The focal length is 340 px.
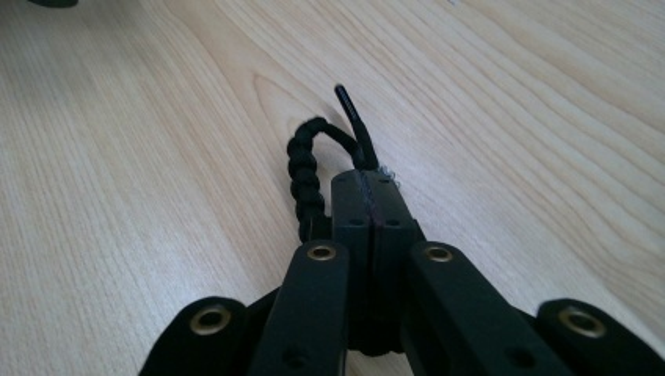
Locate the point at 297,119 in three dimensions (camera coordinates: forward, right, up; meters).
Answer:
(0.142, -0.014, 0.028)

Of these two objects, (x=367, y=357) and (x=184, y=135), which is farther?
(x=184, y=135)

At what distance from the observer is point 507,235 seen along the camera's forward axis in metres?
0.116

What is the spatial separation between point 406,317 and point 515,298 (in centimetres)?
5.2

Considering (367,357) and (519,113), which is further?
(519,113)

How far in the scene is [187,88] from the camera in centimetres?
15.2

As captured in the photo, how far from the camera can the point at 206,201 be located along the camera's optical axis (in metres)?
0.126

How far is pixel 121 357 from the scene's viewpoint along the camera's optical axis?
4.01 inches

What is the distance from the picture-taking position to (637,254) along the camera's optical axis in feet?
0.365

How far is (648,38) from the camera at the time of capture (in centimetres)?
15.7

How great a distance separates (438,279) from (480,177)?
2.95 inches

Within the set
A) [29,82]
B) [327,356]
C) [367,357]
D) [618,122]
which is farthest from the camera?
[29,82]

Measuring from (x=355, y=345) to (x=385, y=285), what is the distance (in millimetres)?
18

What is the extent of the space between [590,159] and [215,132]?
14.7cm

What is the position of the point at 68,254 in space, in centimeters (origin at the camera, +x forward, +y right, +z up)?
(11.8, -9.2, -2.3)

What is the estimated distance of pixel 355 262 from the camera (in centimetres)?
7.8

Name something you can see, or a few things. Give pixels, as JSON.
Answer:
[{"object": "black braided cord", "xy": [301, 159]}]

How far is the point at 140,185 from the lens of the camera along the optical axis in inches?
5.11
